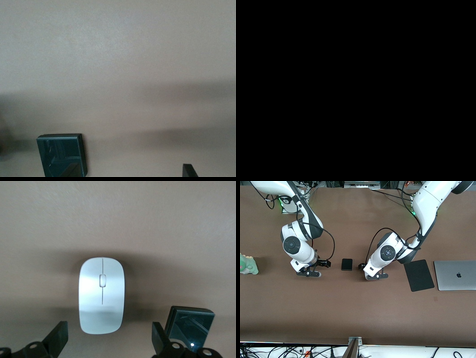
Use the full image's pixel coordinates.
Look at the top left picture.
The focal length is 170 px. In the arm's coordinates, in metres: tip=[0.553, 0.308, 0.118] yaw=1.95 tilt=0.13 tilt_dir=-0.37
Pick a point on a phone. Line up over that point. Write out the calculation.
Phone: at (61, 155)
Where the gripper would land: (143, 125)
Error right in the picture ≈ -0.136 m
Error up in the picture ≈ -0.048 m
Picture right, in the arm's axes = (cos(yaw), sin(yaw)) = (cos(1.95), sin(1.95)) = (-0.370, 0.929)
Picture up, in the arm's axes = (-sin(yaw), cos(yaw)) = (-0.929, -0.370)
Move = error right × picture right + error up × picture up = -0.136 × (-0.370, 0.929) + (-0.048) × (-0.929, -0.370) = (0.095, -0.109) m
Target = tip + move = (0.553, 0.308) + (0.095, -0.109) = (0.648, 0.199) m
Distance to move = √(0.095² + (-0.109)²) = 0.145 m
Lined up before moving (within 0.02 m)? 0.145 ≥ 0.02, so no
